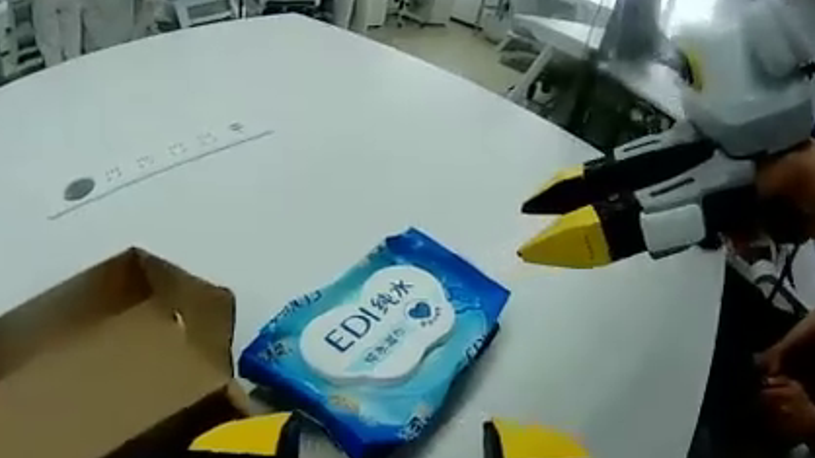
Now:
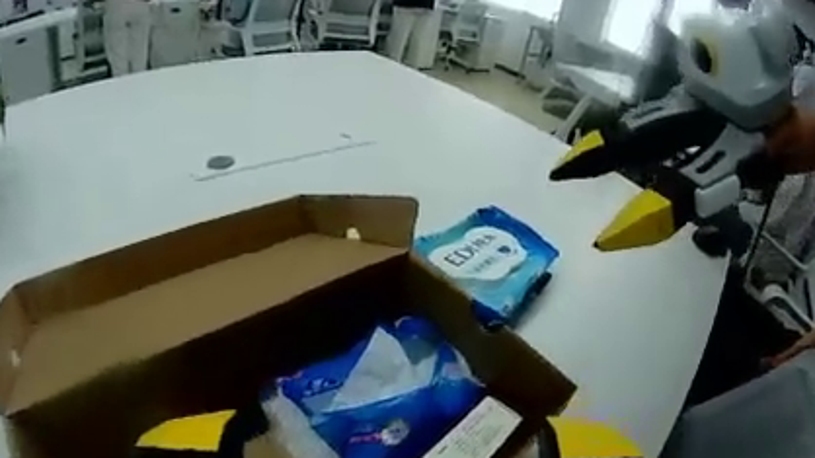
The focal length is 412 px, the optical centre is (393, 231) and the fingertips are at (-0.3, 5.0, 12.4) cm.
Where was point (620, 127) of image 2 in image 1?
[604, 160]
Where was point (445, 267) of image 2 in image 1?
[321, 359]
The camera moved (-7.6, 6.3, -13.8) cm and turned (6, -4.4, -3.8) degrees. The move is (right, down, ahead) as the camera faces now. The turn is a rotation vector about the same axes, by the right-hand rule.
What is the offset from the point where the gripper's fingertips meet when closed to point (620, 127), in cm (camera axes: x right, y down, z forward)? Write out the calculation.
Same point in image 1: (604, 160)
Lens distortion: too large to triangulate
Estimated depth ~ 24.9 cm
Right of the camera ~ 15.8 cm
Down from the camera ~ -7.3 cm
From the fingertips = (right, down, depth) - fingertips = (15.8, -7.3, 24.9) - (-0.3, 5.0, 12.4) = (16.1, -12.3, 12.5) cm
If I closed now, would that point be between the fingertips? no
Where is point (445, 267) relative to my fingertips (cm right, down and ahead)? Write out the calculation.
Same point in image 1: (321, 359)
Lens distortion: small
Corrected for the turn = (321, 359) rotated by (-6, 4.4, 3.8) degrees = (341, 402)
Disparity in y = 402 - 267 = 135 px
Pixels from centre = 402 - 231 = 171 px
Depth = (focal length * move down - pixels from centre * move ahead) / disparity = (412 * 6.3 - 171 * (-13.8)) / 135 = (2595.6 - (-2359.8)) / 135 = 4955.4 / 135 = 36.7 cm
Right of the camera = (x - centre x) * depth / focal length = (445 - 393) * 36.7 / 412 = 4.6 cm
Down from the camera = (y - centre y) * depth / focal length = (267 - 231) * 36.7 / 412 = 3.2 cm
From the fingertips = (right, down, depth) - fingertips = (4.6, 3.2, 36.7) - (-0.3, 5.0, 12.4) = (4.9, -1.8, 24.3) cm
If I closed now, would that point be between the fingertips? no
